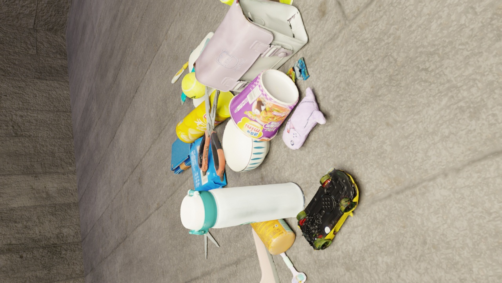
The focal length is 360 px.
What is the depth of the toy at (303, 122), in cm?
63.9
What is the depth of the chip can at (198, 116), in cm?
91.1
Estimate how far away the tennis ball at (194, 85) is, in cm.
88.4
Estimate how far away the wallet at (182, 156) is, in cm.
104.8
